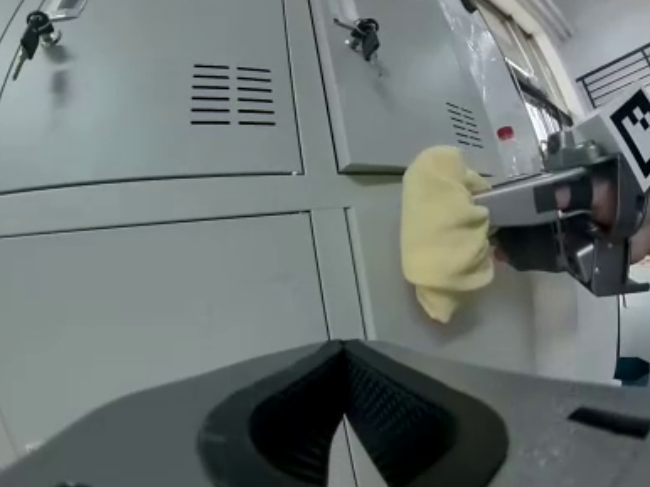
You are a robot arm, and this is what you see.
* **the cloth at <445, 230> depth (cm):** 16.2
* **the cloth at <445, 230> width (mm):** 60
